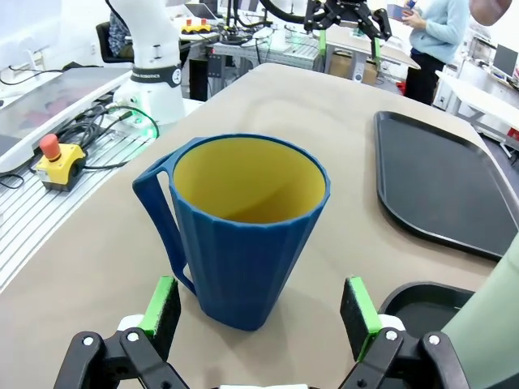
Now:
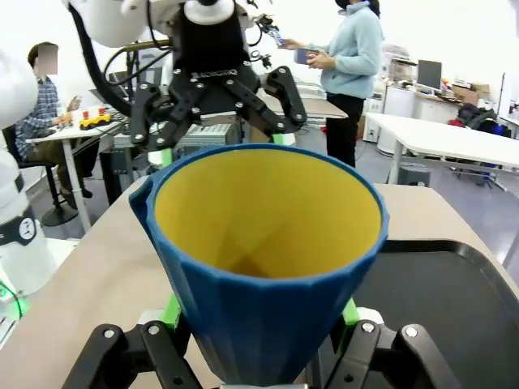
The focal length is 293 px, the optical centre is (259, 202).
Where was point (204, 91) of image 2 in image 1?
[344, 10]
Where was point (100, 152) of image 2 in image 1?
[189, 59]
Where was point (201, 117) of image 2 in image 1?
[340, 20]
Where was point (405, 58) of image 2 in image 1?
[486, 39]
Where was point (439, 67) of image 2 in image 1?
[514, 56]
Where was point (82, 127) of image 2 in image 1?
[184, 32]
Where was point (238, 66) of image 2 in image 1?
[361, 2]
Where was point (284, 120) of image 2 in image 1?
[379, 32]
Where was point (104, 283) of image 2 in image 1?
[254, 101]
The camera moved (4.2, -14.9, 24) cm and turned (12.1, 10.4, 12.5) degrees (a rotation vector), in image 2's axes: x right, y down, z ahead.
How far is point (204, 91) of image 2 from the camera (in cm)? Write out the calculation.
Same point in image 1: (344, 10)
Lens distortion: too large to triangulate
Depth ≈ 23.6 cm
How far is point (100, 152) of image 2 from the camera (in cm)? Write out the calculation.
Same point in image 1: (189, 59)
Lens distortion: too large to triangulate
Depth ≈ 191.5 cm
